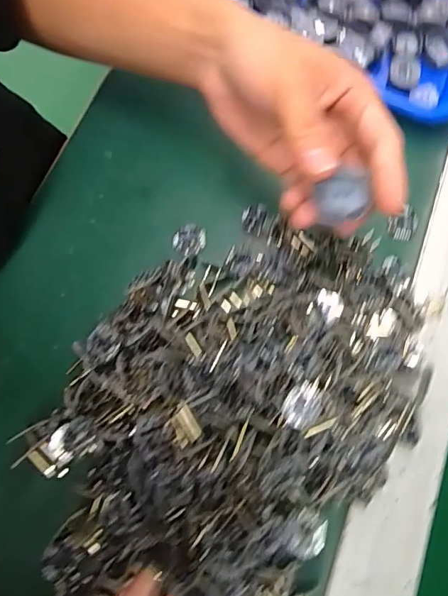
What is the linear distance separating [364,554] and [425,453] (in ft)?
0.234

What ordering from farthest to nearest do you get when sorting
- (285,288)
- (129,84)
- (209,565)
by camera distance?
1. (129,84)
2. (285,288)
3. (209,565)

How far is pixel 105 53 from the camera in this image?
308 mm

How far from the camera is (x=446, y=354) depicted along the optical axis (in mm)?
318

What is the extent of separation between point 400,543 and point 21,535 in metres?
0.236

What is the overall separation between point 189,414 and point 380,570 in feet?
0.490

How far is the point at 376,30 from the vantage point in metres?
0.345

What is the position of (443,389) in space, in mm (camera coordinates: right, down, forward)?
(151, 61, 315)

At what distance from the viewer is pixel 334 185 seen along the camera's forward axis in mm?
216

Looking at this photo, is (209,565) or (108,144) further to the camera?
(108,144)

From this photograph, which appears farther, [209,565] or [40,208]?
[40,208]

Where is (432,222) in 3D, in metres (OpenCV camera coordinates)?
(0.162, -0.059, 0.341)

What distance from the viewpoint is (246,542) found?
0.915 ft

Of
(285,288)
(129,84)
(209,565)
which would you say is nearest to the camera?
(209,565)

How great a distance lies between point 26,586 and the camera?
32.5 cm

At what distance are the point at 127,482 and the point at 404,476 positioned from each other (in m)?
0.174

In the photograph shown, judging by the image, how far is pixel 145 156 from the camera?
384 mm

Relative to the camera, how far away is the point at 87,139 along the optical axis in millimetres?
378

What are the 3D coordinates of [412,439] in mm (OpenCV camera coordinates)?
(122, 89, 303)

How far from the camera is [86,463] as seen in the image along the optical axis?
0.338m

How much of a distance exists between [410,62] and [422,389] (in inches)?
10.28

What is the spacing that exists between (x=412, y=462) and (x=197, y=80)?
11.09 inches

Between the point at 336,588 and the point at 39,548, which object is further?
the point at 39,548
